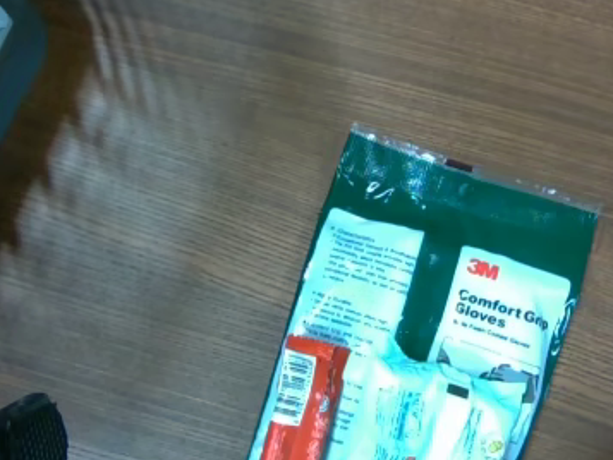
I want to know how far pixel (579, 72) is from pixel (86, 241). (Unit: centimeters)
28.6 cm.

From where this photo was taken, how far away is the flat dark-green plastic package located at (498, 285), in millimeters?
271 mm.

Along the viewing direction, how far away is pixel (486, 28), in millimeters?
309 mm.

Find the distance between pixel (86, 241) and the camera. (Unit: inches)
12.2 in.

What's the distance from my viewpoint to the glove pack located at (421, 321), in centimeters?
27.2 cm.

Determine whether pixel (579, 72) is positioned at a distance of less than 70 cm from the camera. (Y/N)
Y.

